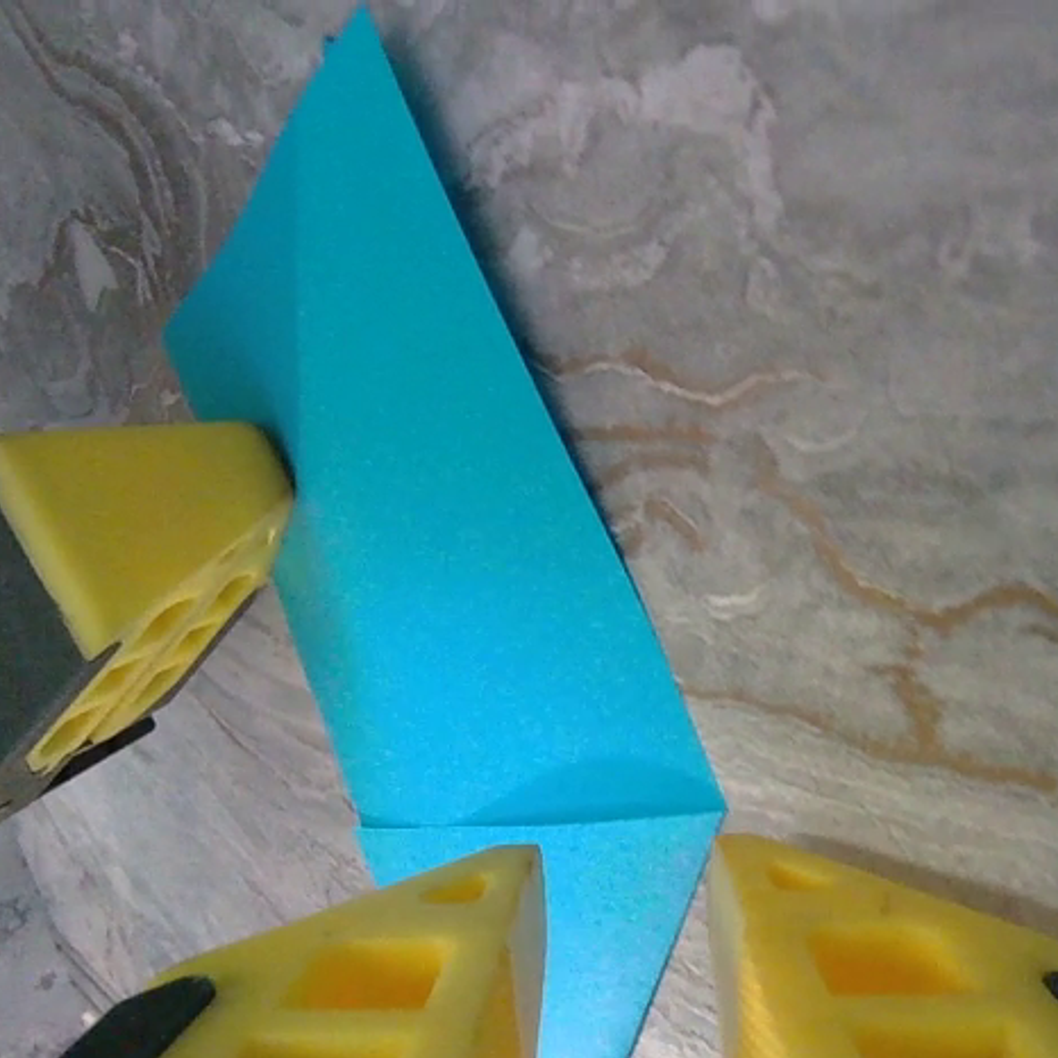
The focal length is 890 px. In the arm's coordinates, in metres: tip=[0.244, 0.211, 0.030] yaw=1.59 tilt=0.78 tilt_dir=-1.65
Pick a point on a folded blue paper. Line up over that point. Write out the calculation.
Folded blue paper: pixel (434, 523)
Going straight down, the gripper lands at: (725, 809)
Error right in the image ≈ -0.050 m
Error up in the image ≈ 0.026 m
Image right, in the arm's axes = (cos(yaw), sin(yaw)) = (cos(1.59), sin(1.59)) = (-0.019, 1.000)
Image up, in the arm's axes = (-sin(yaw), cos(yaw)) = (-1.000, -0.019)
Move = error right · image right + error up · image up = -0.050 · (-0.019, 1.000) + 0.026 · (-1.000, -0.019) = (-0.025, -0.050) m
New position = tip + move = (0.244, 0.211) + (-0.025, -0.050) = (0.219, 0.161) m
Distance to move = √((-0.025)² + (-0.050)²) = 0.056 m
Lined up before the move (within 0.02 m)? 0.056 ≥ 0.02, so no
